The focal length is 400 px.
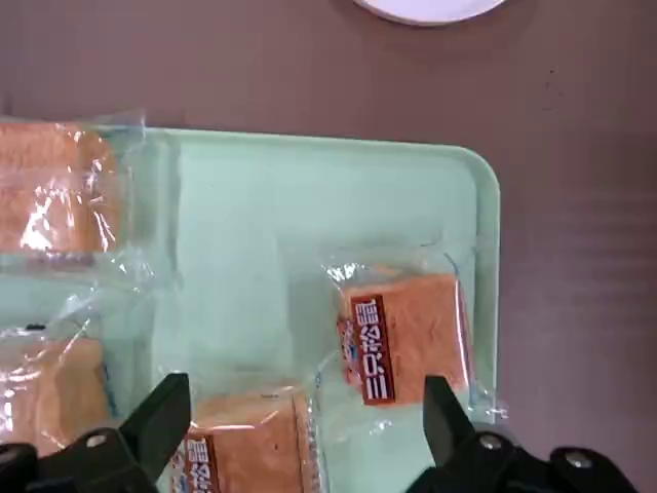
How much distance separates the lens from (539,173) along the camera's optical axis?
0.29 meters

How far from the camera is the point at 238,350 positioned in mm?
270

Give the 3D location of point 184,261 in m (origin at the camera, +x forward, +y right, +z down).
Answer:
(0.268, -0.098, 0.006)

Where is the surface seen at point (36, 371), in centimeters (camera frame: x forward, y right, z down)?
(21.4, -16.0, 6.5)

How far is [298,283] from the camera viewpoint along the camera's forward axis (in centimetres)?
27.4

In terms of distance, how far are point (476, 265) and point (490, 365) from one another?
7.0 cm

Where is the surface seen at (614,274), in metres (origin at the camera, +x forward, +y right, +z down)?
(0.296, 0.213, 0.017)

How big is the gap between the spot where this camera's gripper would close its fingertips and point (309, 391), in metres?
0.13

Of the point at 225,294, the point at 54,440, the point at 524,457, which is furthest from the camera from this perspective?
the point at 225,294

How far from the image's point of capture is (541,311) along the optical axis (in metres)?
0.29

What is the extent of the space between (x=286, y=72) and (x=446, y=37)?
0.393ft

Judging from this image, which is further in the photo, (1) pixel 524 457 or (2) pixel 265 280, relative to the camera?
(2) pixel 265 280

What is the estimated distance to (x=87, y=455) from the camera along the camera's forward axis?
0.09m

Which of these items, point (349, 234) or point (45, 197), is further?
point (349, 234)

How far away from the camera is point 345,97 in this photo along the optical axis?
0.923ft

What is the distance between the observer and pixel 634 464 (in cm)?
29.4

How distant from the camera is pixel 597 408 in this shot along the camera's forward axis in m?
0.29

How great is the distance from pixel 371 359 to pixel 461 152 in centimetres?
15.7

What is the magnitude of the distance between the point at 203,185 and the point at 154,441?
190 mm

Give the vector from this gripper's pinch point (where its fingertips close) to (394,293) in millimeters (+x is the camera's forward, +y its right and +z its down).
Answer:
(77, 46, -27)

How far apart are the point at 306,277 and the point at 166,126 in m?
0.14

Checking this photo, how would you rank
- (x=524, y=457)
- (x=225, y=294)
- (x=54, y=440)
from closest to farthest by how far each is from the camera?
1. (x=524, y=457)
2. (x=54, y=440)
3. (x=225, y=294)

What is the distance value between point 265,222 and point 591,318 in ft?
0.82

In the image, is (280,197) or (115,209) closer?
(115,209)

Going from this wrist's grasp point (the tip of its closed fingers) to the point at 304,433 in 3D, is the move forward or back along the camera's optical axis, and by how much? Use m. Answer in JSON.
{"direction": "forward", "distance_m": 0.067}

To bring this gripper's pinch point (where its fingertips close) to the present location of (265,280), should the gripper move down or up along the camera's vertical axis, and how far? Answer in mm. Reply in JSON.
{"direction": "up", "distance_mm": 31}

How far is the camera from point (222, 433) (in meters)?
0.22
